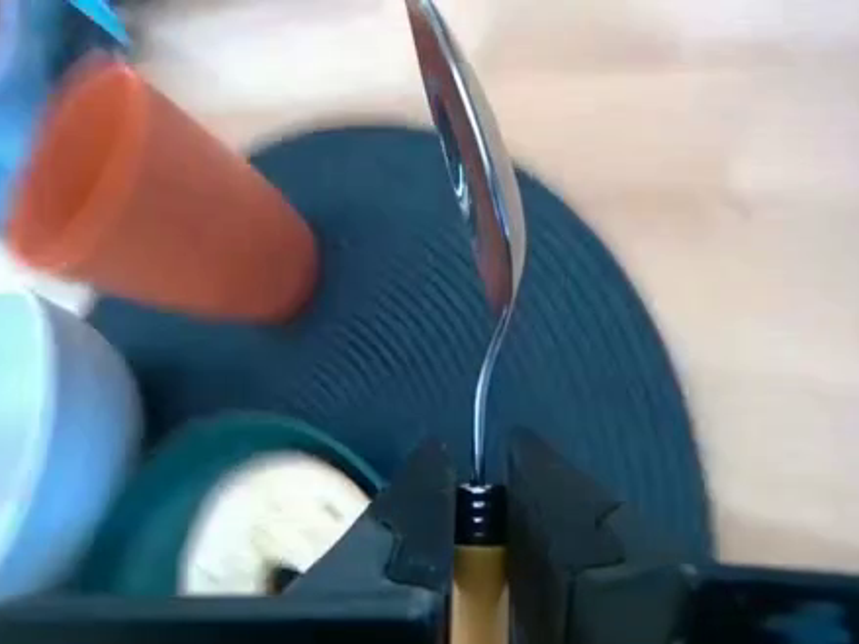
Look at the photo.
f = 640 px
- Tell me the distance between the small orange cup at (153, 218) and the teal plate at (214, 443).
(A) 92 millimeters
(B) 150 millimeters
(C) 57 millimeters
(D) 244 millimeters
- A
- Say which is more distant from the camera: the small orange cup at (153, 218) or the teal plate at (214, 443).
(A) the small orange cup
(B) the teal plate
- B
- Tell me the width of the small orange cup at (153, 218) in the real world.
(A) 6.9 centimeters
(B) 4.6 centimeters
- A
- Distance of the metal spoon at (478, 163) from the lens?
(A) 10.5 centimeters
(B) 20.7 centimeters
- A
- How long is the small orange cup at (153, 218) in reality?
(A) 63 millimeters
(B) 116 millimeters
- B
